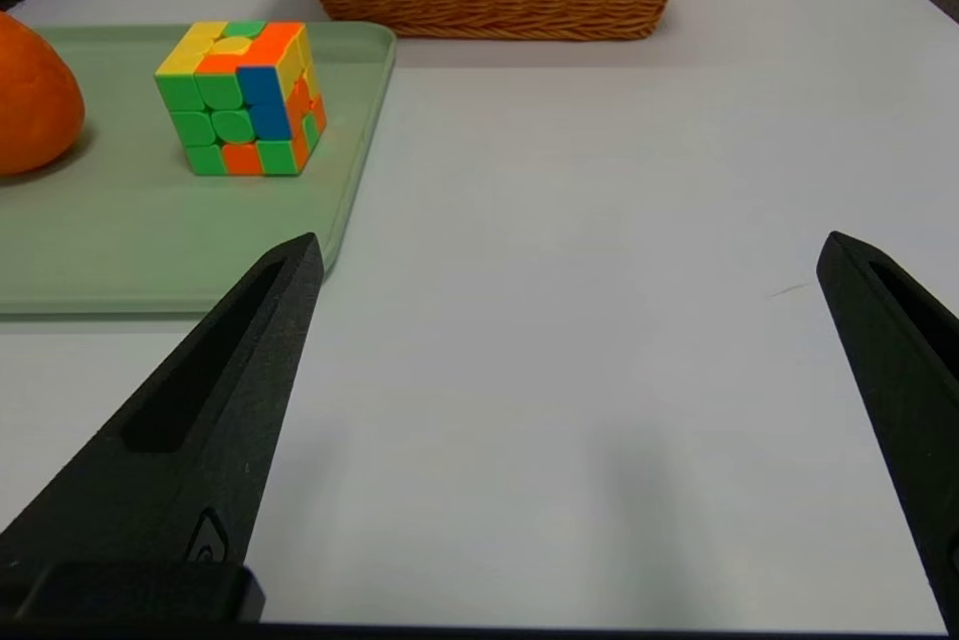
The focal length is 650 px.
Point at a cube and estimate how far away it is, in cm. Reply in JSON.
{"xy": [236, 77], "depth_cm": 28.8}
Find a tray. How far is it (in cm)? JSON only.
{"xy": [107, 233], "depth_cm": 29.4}
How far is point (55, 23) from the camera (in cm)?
47.4
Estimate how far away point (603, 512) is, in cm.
19.8
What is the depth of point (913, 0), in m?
0.51
